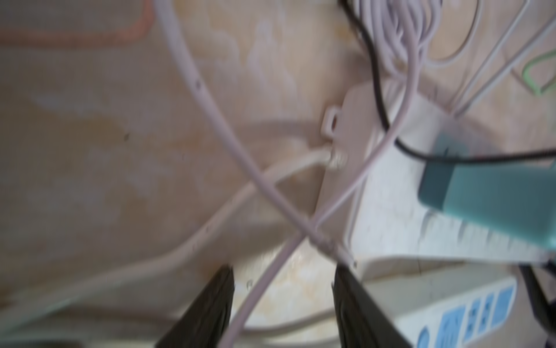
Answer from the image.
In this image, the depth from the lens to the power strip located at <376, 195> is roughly 9.0 centimetres.
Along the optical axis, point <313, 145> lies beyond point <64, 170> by 3.9 centimetres.
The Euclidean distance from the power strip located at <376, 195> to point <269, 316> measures 8.8 centimetres.
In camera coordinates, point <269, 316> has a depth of 11.2 centimetres.
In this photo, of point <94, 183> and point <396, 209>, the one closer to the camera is point <94, 183>.
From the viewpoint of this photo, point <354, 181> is 8.6 centimetres away.
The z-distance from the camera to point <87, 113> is 6.8 centimetres.
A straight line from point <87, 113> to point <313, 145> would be 9.4 centimetres long.
